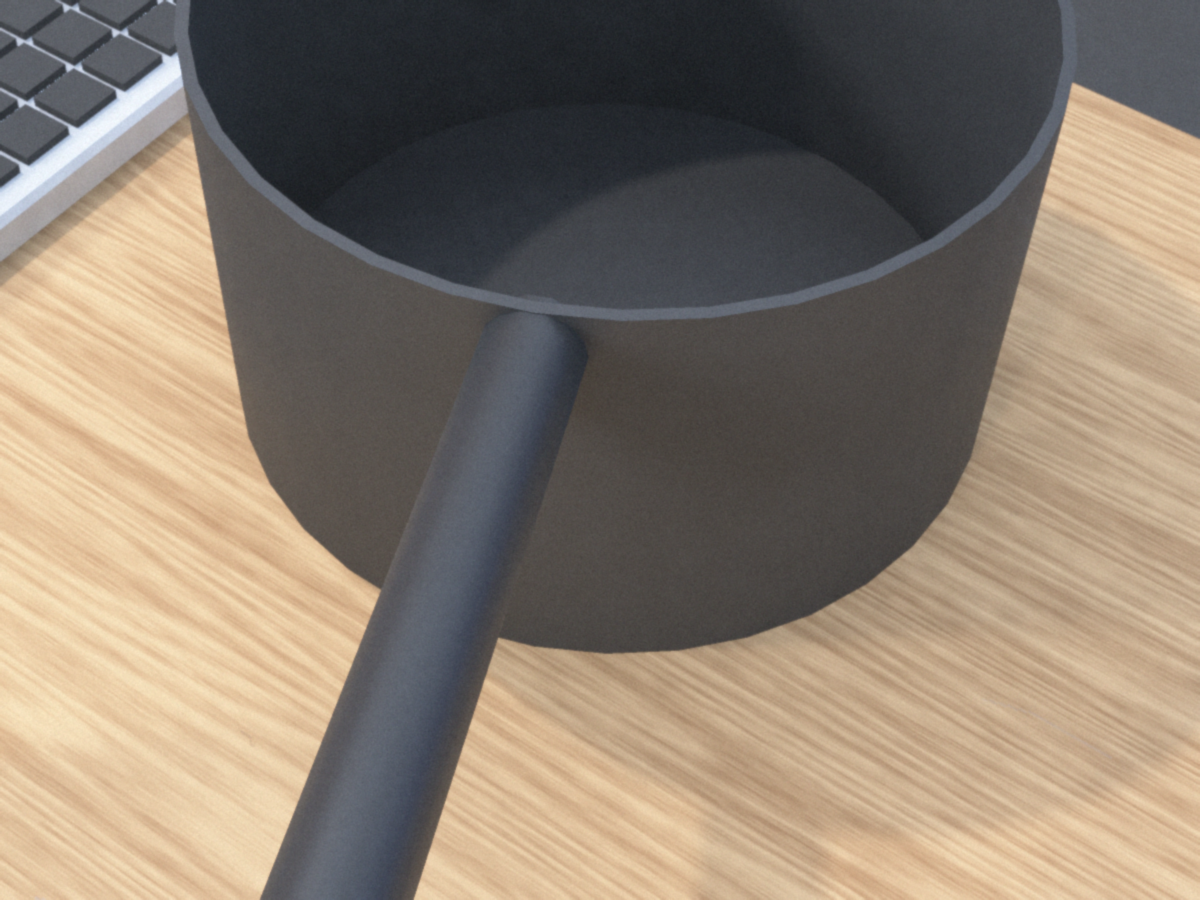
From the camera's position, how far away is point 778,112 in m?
0.632

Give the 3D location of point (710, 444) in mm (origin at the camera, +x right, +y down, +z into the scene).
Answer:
(23, -1, 467)

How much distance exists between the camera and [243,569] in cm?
53.7

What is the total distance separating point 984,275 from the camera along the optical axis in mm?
477

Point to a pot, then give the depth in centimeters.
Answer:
[674,410], 45.7 centimeters

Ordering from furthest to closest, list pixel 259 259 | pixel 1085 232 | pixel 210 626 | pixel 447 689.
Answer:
pixel 1085 232 > pixel 210 626 > pixel 259 259 > pixel 447 689

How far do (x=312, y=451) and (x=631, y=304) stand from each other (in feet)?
0.379

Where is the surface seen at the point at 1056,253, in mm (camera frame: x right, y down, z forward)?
(125, -54, 616)

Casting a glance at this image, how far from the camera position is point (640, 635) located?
20.43 inches

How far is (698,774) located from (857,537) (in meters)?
0.066

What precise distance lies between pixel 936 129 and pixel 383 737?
0.299m

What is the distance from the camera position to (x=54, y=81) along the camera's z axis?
2.068 ft

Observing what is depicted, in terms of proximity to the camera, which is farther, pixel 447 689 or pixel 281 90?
pixel 281 90

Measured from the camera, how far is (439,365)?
17.99 inches

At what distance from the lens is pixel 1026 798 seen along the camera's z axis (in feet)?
1.644

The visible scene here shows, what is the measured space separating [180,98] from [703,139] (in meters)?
0.149

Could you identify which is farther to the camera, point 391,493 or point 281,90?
point 281,90

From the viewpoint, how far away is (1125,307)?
60.3 cm
